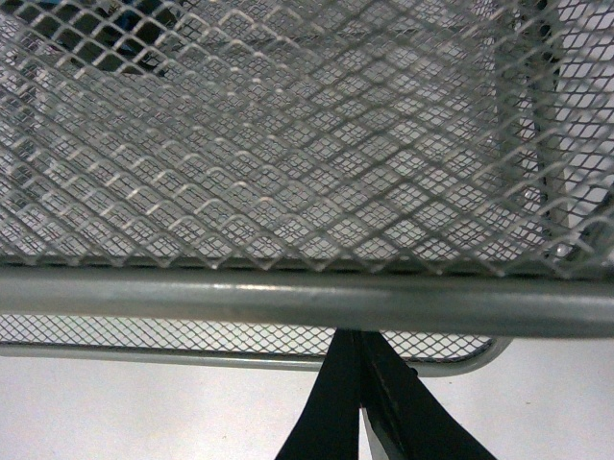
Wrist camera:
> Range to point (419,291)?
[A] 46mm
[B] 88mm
B
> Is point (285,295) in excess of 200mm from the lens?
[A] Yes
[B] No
B
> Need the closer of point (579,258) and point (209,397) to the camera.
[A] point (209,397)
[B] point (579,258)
B
